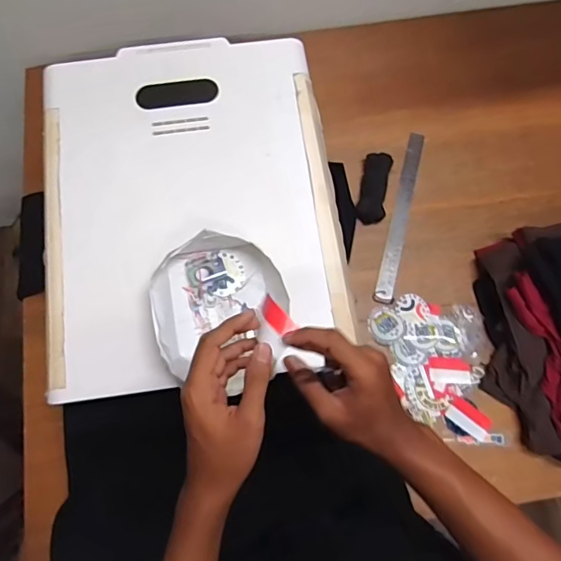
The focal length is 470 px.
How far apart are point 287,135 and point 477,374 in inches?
18.83

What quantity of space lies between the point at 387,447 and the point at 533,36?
904mm

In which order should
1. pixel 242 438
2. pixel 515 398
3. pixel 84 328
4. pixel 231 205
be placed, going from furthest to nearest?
pixel 515 398 → pixel 231 205 → pixel 84 328 → pixel 242 438

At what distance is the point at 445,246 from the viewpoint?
0.836 m

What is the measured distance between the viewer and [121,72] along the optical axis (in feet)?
2.238

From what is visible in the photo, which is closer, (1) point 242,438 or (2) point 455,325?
(1) point 242,438

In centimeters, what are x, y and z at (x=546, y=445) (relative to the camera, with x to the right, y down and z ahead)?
(39.1, 24.3, 73.0)

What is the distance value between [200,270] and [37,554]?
0.486m

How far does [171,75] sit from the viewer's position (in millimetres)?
694

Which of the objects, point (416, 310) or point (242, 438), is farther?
point (416, 310)

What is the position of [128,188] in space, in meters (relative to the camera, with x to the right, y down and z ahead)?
(-0.218, -0.133, 0.654)

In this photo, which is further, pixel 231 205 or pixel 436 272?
pixel 436 272

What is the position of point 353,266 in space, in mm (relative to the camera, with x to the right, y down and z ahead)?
(125, -25, 824)

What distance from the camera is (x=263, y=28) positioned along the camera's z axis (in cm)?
116.7

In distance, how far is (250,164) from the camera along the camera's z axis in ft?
2.201

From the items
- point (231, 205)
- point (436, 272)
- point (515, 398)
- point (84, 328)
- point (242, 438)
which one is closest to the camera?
point (242, 438)

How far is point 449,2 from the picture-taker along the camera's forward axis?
111.4 cm

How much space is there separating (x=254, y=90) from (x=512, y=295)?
0.496 m

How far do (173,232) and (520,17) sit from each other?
2.708 feet

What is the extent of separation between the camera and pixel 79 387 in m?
0.584

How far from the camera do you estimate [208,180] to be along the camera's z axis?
0.671 meters

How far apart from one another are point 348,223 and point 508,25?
524 millimetres

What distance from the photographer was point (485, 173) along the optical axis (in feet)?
2.775
